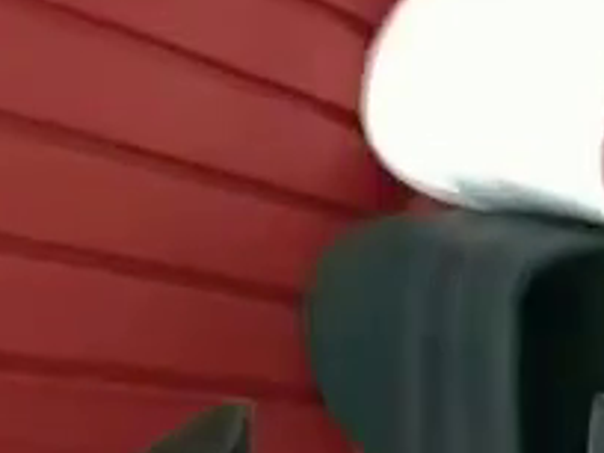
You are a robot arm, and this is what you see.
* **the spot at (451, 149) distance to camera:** 29.1 cm
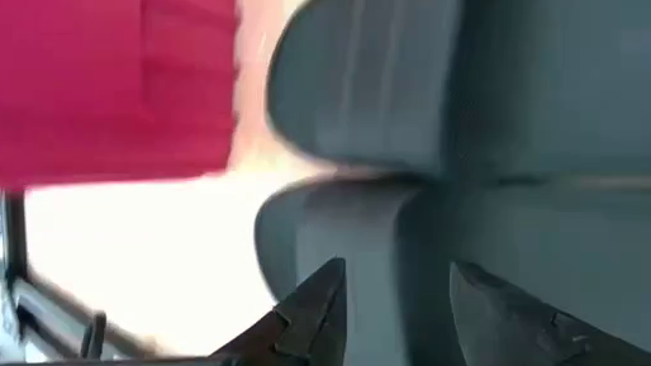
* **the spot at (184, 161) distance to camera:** 26.2 cm
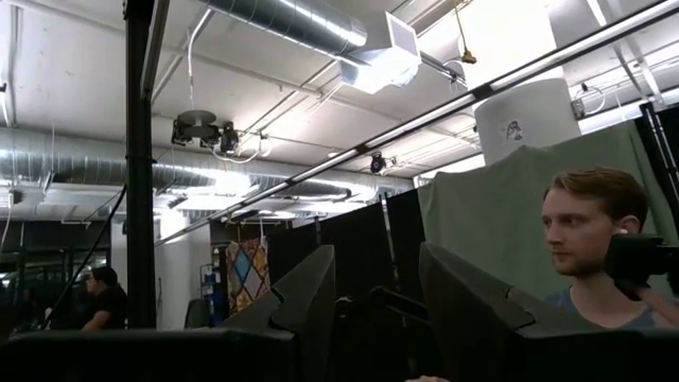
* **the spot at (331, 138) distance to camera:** 458.1 cm
